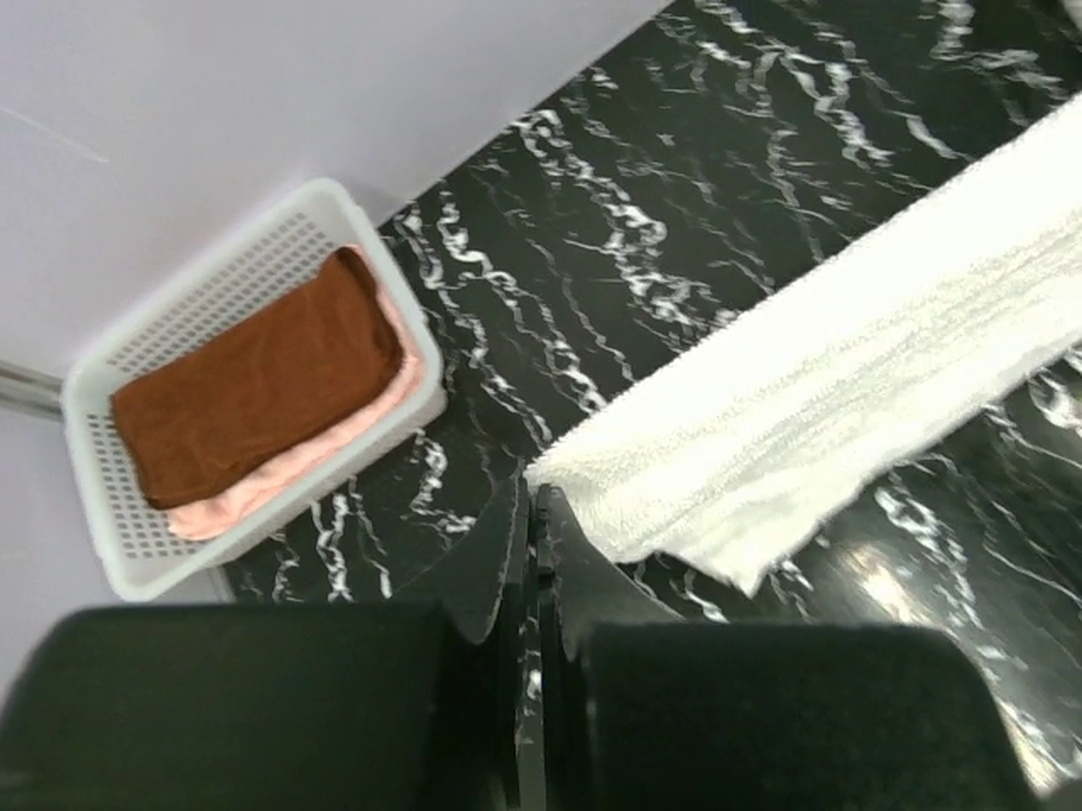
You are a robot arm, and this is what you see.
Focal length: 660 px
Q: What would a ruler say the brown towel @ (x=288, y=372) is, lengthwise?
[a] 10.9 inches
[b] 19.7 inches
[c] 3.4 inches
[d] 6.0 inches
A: [a] 10.9 inches
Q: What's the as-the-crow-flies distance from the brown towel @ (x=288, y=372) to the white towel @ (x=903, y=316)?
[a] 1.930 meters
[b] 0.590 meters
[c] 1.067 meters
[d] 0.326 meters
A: [b] 0.590 meters
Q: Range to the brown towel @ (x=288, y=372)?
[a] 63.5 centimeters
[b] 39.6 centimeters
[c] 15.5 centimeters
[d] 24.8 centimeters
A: [a] 63.5 centimeters
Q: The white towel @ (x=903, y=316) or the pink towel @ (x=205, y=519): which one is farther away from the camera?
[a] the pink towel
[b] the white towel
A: [a] the pink towel
